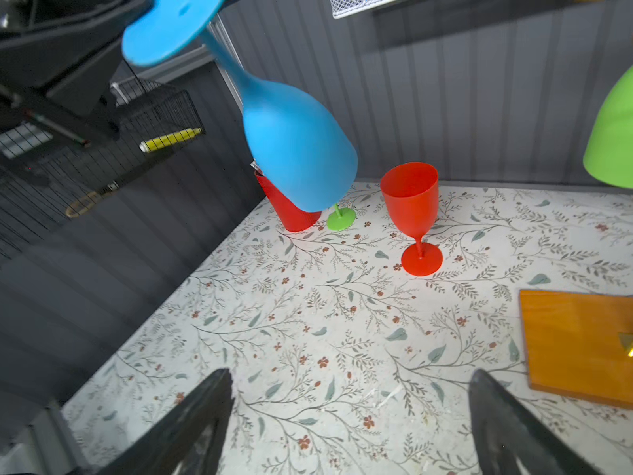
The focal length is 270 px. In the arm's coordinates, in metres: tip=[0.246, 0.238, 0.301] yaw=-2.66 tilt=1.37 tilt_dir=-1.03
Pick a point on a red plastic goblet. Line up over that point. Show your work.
Red plastic goblet: at (410, 182)
Where the gripper would land: below the picture
Gap right in the picture: about 0.063 m
Gap up in the picture: about 0.334 m
Picture right, in the arm's axes = (cos(yaw), sin(yaw)) = (cos(-2.66), sin(-2.66)) = (-0.886, -0.463)
Picture up, in the arm's axes = (-sin(yaw), cos(yaw)) = (0.463, -0.886)
Move = gap right * picture right + gap up * picture up = 0.063 * (-0.886, -0.463) + 0.334 * (0.463, -0.886) = (0.099, -0.325) m
Goal = tip + move = (0.246, 0.238) + (0.099, -0.325) = (0.345, -0.087) m
Distance to move = sqrt(0.099^2 + (-0.325)^2) = 0.340 m
Lined up already (within 0.02 m)? 0.340 >= 0.02, so no
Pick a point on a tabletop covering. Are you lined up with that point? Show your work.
Tabletop covering: at (352, 345)
Where the gripper would land: below the picture
Gap right in the picture: about -0.081 m
Gap up in the picture: about 0.179 m
Picture right, in the arm's axes = (cos(yaw), sin(yaw)) = (cos(-2.66), sin(-2.66)) = (-0.886, -0.463)
Picture up, in the arm's axes = (-sin(yaw), cos(yaw)) = (0.463, -0.886)
Move = gap right * picture right + gap up * picture up = -0.081 * (-0.886, -0.463) + 0.179 * (0.463, -0.886) = (0.155, -0.121) m
Goal = tip + move = (0.246, 0.238) + (0.155, -0.121) = (0.401, 0.117) m
Distance to move = sqrt(0.155^2 + (-0.121)^2) = 0.197 m
Lined up (within 0.02 m)? 0.197 >= 0.02, so no
